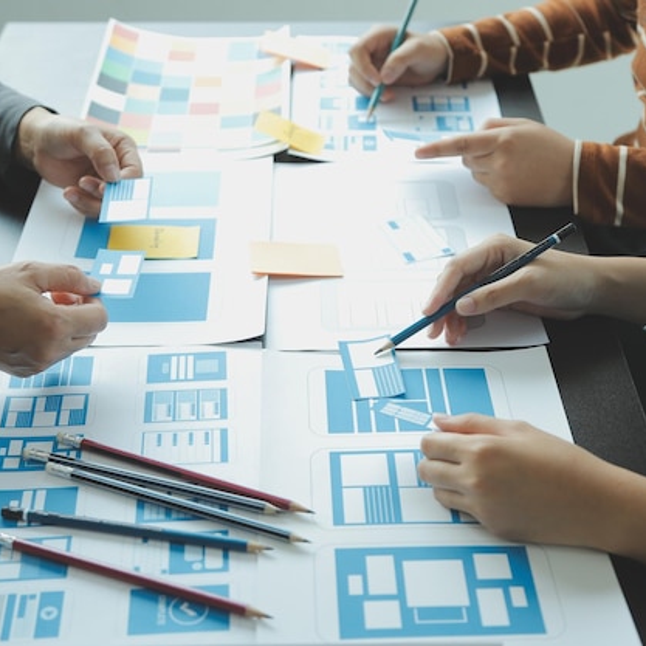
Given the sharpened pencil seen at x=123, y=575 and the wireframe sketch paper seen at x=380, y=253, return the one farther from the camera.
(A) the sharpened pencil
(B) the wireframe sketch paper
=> (B)
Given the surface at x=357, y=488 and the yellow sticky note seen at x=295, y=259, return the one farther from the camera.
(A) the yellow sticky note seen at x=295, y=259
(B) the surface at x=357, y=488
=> (A)
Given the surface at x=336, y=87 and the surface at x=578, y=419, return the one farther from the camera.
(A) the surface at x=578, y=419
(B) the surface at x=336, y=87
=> (B)
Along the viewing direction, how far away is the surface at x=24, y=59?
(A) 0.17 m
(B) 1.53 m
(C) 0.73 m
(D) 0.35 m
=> (B)
